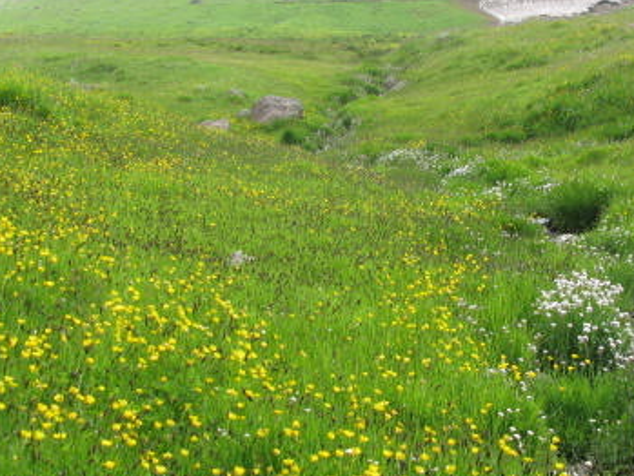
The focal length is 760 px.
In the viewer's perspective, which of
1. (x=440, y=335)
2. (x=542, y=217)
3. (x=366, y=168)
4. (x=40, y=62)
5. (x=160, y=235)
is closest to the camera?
(x=440, y=335)

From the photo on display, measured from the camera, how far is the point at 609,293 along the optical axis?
1139 cm

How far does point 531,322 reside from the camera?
1038cm

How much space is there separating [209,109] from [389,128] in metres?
10.3

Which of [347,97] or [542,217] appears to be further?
[347,97]

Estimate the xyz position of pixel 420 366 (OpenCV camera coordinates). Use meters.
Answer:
(1.15, 1.41, 8.37)

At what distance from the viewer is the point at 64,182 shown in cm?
1415

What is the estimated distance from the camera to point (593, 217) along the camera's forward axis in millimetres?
18756

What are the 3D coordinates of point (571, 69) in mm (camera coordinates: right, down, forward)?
(11733, -7751, 33872)

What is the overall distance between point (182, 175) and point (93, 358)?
411 inches

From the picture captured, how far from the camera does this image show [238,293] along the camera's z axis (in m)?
9.76

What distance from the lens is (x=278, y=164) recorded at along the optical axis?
71.7ft

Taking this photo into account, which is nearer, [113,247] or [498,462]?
[498,462]

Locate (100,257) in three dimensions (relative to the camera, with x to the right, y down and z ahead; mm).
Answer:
(-2760, 233, 9896)

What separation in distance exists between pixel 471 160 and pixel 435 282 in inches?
575

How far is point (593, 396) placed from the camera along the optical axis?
8.45 meters

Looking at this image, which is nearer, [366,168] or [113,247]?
[113,247]

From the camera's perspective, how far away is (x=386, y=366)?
27.1 feet

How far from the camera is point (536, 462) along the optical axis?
6.65 meters

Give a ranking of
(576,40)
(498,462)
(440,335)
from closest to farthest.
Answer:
(498,462) → (440,335) → (576,40)

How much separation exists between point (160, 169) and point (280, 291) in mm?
7963

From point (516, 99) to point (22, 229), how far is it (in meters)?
25.9

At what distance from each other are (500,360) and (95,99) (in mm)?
19709
